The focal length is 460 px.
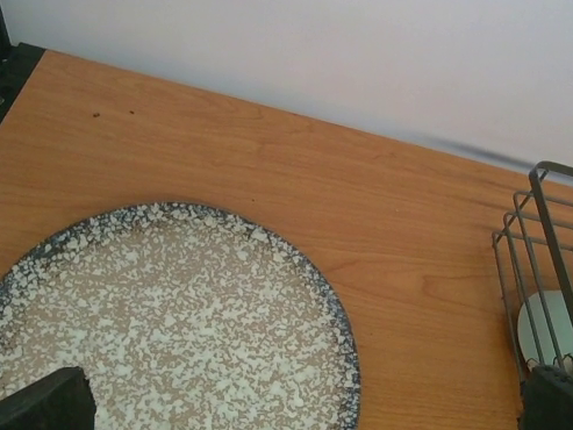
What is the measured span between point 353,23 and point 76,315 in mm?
366

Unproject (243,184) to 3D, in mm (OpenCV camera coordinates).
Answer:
(-42, -30, 457)

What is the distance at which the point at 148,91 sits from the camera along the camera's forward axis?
496 millimetres

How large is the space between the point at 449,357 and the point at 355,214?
6.52 inches

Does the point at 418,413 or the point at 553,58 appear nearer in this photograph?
the point at 418,413

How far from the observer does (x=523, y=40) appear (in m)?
0.45

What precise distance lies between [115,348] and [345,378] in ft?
0.57

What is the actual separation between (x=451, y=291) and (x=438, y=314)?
35 mm

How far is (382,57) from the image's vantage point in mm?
484

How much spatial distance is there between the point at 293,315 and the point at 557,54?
0.38 m

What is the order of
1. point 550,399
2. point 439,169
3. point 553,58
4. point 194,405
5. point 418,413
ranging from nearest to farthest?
1. point 550,399
2. point 194,405
3. point 418,413
4. point 553,58
5. point 439,169

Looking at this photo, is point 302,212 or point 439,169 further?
point 439,169

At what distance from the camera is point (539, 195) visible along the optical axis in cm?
39.6

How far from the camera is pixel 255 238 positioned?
0.40m

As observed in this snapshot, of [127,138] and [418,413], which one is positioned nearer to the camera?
[418,413]

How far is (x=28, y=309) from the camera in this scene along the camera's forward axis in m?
0.33

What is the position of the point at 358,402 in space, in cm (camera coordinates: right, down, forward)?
(5.4, 14.2, 33.6)

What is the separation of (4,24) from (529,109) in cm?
58.7

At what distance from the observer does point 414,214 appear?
0.50 metres

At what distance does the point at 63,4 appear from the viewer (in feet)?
1.53

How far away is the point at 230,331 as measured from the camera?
358 mm

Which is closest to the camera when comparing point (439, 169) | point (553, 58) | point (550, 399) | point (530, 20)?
point (550, 399)

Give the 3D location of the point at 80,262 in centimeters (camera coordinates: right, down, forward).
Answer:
(-16.0, 3.7, 35.5)
